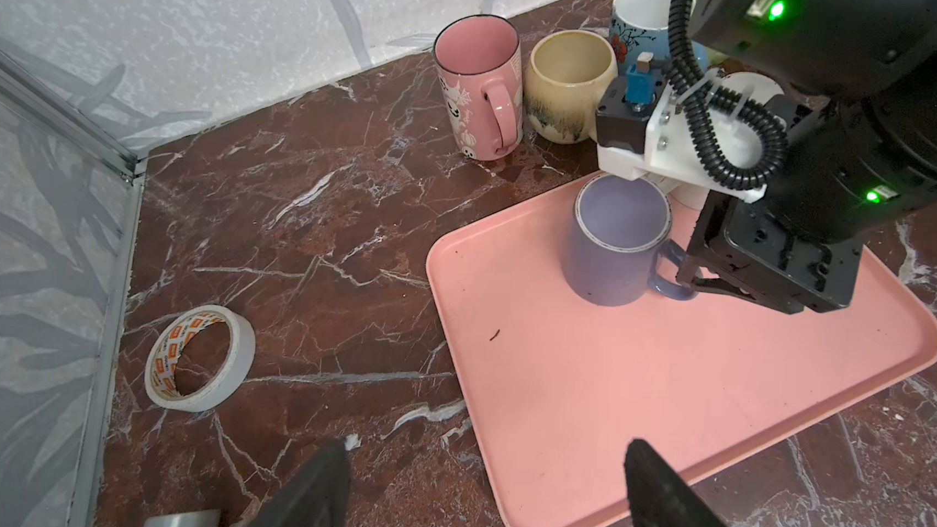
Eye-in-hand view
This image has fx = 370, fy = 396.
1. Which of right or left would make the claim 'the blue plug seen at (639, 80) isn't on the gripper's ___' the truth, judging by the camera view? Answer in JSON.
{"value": "left"}
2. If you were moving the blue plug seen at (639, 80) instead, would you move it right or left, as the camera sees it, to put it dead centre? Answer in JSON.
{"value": "left"}
